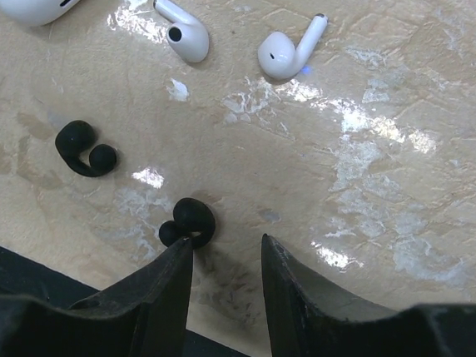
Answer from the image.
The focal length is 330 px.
Robot, how far are your fingertips from the black earbud at (x=76, y=138)?
=> It's 8.1 centimetres.
